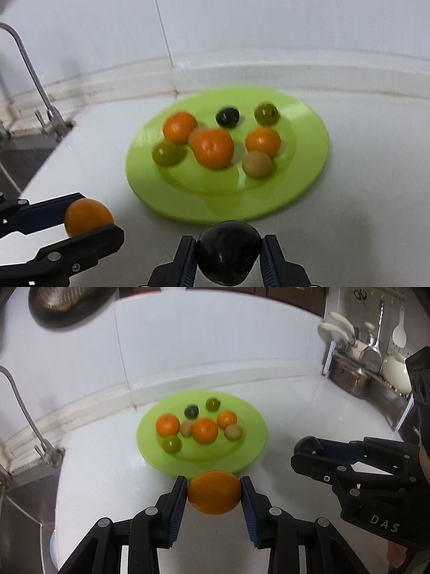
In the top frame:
The depth at the dark plum at (228, 253) is 10 cm.
Along the camera's viewing axis, the orange at (88, 217) is 14 cm out.
Along the camera's viewing axis, the green plate at (304, 172) is 23 cm out.
The orange at (88, 217) and the green plate at (304, 172) sit about 18 cm from each other.
